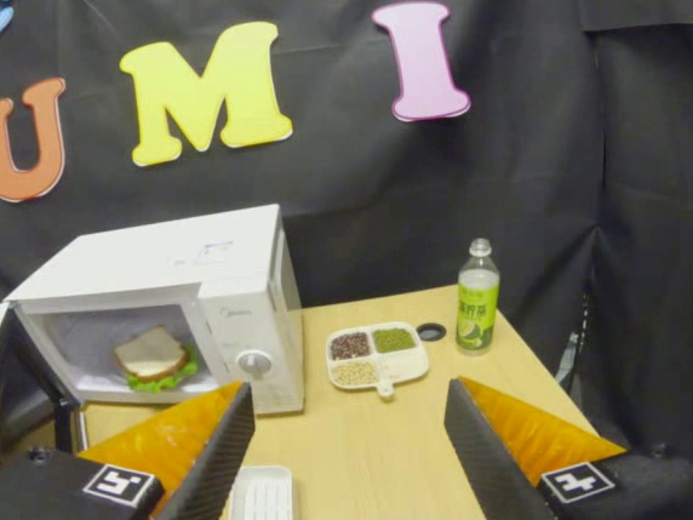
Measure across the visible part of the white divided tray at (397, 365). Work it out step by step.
Actual span ≈ 16.0 cm
Opposite edges: (327, 367), (427, 354)
Span in pixels = √((427 - 327)² + (367 - 354)²) = 101 px
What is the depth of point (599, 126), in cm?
71.7
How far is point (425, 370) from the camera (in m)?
0.54
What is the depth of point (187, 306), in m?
0.42
